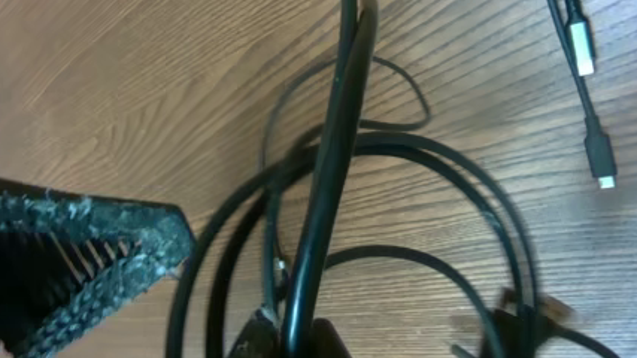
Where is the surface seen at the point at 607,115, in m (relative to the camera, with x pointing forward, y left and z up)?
(0.269, -0.159, 0.035)

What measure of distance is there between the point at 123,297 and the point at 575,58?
25.8cm

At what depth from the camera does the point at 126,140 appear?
516mm

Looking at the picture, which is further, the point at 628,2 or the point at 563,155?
the point at 563,155

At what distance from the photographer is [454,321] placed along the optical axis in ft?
1.147

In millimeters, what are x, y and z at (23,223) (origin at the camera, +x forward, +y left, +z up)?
(135, 84, -13)

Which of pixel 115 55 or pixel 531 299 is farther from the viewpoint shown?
pixel 115 55

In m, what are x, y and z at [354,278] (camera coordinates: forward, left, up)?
(0.389, -0.028, -0.079)

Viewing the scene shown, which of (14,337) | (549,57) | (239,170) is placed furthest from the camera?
(239,170)

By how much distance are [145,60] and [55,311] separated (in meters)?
0.370

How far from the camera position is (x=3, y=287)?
0.143 meters

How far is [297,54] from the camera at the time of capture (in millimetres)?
371

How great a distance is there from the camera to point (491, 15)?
0.289 metres

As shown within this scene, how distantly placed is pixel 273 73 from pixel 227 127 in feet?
0.237

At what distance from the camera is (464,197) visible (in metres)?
0.325

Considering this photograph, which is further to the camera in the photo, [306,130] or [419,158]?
[306,130]

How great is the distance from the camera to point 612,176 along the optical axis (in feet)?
0.901

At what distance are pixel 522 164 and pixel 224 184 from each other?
0.849 ft

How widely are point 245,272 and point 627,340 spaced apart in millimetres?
299

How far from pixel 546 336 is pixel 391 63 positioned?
20.5 centimetres

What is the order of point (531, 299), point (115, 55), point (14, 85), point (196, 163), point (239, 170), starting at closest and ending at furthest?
point (531, 299) → point (239, 170) → point (196, 163) → point (115, 55) → point (14, 85)

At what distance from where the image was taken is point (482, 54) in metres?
0.298

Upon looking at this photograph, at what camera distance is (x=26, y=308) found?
147 mm
